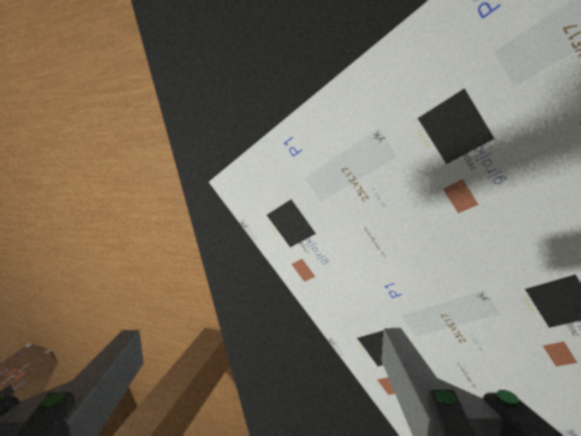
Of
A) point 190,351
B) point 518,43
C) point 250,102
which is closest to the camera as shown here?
point 518,43

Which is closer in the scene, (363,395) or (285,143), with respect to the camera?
(285,143)

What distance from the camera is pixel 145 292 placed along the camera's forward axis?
65.37 inches

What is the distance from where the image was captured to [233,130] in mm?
155

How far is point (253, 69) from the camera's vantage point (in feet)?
0.46

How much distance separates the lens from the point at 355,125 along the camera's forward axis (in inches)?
5.25

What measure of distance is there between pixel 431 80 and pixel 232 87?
0.08 m

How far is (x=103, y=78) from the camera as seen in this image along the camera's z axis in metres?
1.21

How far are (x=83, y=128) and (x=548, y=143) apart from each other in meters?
1.58

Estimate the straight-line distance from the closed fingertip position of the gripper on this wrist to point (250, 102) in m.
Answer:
0.10

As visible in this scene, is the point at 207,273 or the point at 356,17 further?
the point at 207,273

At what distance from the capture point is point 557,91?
0.347 ft

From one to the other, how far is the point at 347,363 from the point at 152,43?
0.626 ft

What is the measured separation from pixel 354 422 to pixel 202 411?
206.7 cm

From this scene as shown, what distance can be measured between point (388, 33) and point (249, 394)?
0.768 ft

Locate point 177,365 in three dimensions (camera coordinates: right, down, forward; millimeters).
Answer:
(-471, 613, 1400)

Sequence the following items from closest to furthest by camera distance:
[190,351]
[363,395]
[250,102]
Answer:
1. [250,102]
2. [363,395]
3. [190,351]

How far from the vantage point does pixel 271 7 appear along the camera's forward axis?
127 mm

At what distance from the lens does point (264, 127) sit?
5.85 inches

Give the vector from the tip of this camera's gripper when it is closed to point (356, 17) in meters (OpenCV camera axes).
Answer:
(0.033, -0.116, -0.001)

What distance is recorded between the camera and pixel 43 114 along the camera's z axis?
4.611ft

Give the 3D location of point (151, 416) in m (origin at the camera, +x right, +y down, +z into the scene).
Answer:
(-0.495, 0.705, 1.195)

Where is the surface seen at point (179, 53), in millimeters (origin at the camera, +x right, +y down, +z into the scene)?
(-49, -73, 149)

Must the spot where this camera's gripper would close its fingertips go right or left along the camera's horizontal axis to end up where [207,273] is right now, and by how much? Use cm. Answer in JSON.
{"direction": "left", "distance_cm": 4.0}

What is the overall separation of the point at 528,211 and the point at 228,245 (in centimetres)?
13.8

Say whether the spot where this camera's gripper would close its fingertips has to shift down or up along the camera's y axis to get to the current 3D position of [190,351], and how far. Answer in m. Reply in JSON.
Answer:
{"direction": "down", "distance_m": 0.536}
